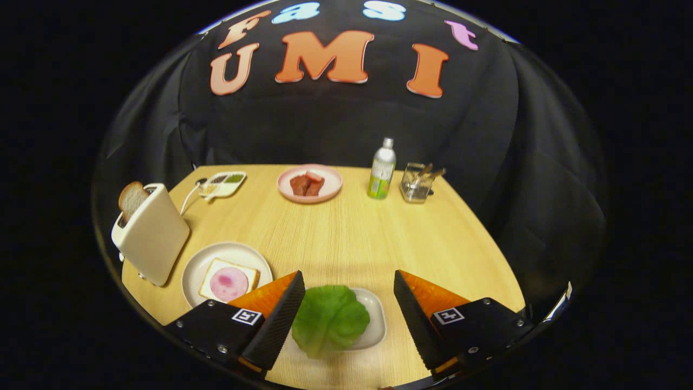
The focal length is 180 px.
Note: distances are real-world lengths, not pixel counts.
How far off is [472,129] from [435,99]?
0.755 ft

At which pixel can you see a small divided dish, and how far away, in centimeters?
(223, 184), 48.0 centimeters

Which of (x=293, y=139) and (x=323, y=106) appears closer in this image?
(x=323, y=106)

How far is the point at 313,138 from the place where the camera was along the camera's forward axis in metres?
0.665

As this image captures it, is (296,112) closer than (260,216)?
No

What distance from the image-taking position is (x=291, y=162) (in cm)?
73.8

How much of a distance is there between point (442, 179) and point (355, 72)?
0.581 meters

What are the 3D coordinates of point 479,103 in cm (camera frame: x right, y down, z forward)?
(55.9, -49.3, 49.9)

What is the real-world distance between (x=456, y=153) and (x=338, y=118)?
53.0 cm

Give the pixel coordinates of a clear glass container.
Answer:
(417, 183)

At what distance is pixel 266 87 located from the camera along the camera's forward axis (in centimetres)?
51.1

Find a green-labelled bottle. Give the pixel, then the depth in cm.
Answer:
(382,176), 45.0 cm

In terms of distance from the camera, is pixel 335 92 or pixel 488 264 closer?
pixel 488 264

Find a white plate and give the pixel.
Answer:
(197, 271)

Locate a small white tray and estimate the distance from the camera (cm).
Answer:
[376,319], 20.0 cm

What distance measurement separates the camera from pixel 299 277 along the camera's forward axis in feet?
0.427

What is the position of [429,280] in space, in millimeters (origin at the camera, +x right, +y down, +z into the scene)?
(140, 162, 270)

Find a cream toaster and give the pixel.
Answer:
(151, 232)

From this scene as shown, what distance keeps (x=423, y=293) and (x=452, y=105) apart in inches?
30.18

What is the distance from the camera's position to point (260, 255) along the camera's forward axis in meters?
0.264

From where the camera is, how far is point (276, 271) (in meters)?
0.272

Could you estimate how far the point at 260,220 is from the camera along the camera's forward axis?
0.382 meters

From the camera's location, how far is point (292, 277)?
0.127 metres
